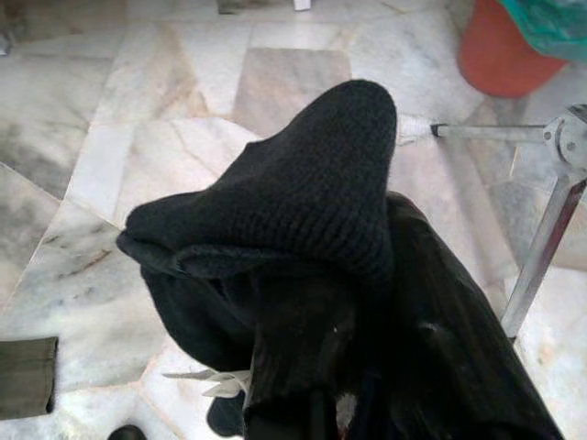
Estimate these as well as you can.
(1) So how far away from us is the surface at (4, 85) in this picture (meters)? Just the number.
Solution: 0.882
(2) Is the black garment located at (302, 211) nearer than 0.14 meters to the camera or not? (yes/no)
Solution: Yes
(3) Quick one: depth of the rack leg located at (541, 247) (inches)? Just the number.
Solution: 19.6
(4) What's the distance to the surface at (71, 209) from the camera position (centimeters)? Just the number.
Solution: 76.6
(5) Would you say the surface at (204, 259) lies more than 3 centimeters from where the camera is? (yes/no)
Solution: Yes
